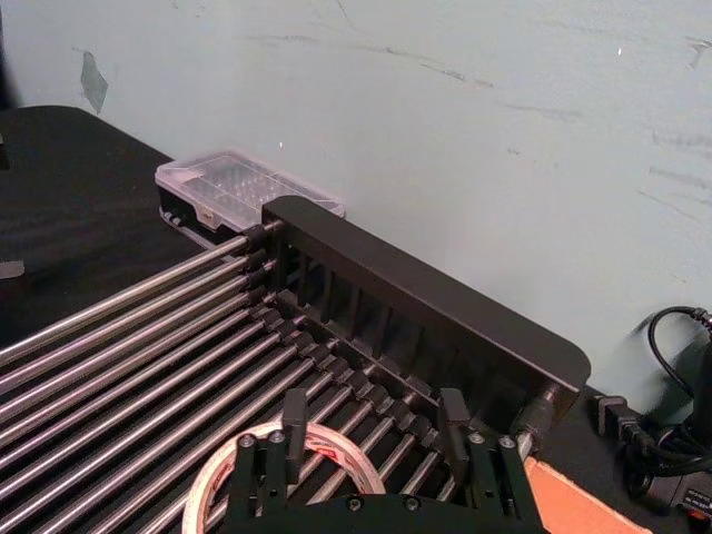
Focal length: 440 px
viewer distance to the tape at (359, 465) = 8.6 inches
the spot at (205, 359) camera distance = 10.9 inches
depth at the spot at (427, 130) = 12.3 inches
the spot at (279, 326) depth (from camera) = 12.1 inches
the spot at (562, 186) distance to camera = 10.6 inches
